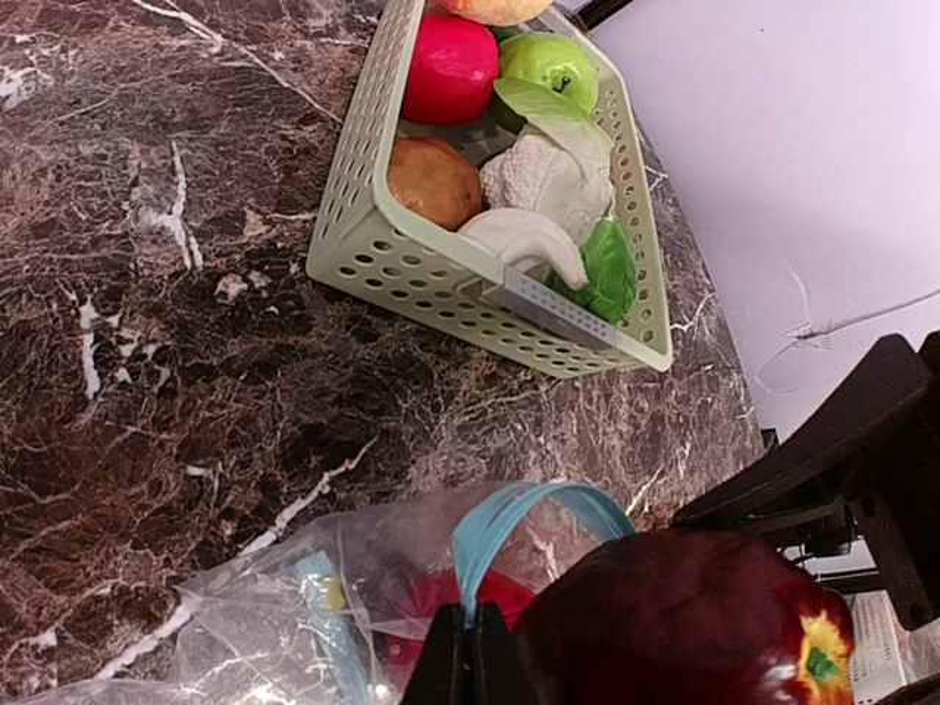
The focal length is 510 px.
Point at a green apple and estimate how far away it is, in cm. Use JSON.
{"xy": [550, 59], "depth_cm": 27.1}
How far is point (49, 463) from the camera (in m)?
0.142
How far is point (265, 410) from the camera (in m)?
0.207
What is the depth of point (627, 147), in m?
0.356
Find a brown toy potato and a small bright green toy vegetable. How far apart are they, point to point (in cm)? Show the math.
Brown toy potato: pixel (432, 179), depth ≈ 22.5 cm
Small bright green toy vegetable: pixel (608, 294), depth ≈ 23.0 cm
Gap across the image ≈ 9.8 cm
Depth gap = 23.0 − 22.5 = 0.5 cm
Straight-line distance = √(gap across the image² + depth gap²) = √(9.8² + 0.5²) = 9.8 cm
